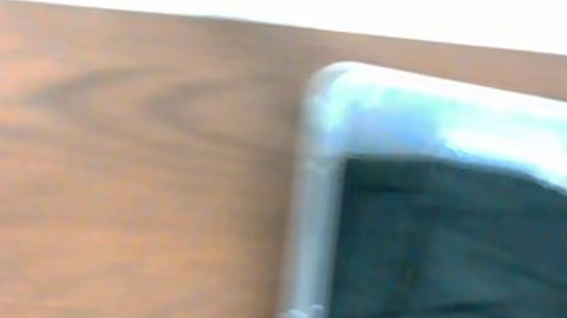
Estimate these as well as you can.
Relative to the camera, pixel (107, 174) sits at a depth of 436mm.
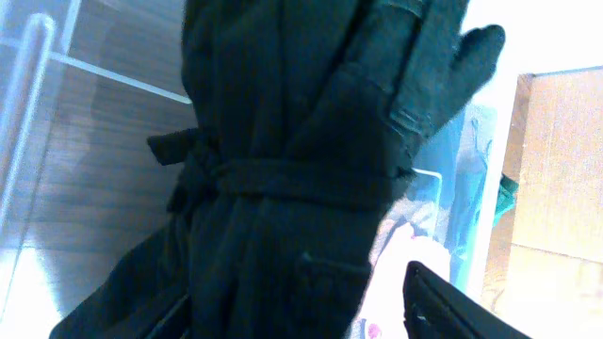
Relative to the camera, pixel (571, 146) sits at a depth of 678mm.
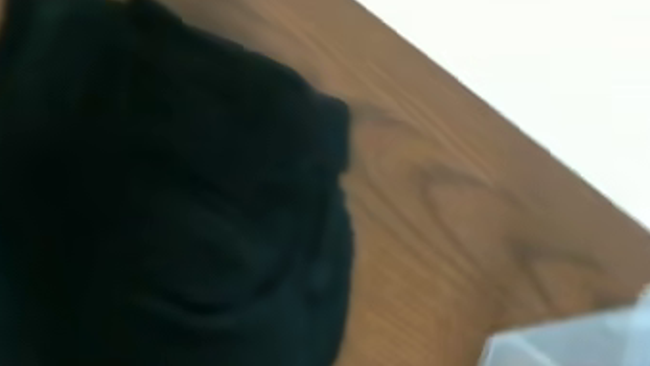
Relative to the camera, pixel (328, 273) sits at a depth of 371mm.
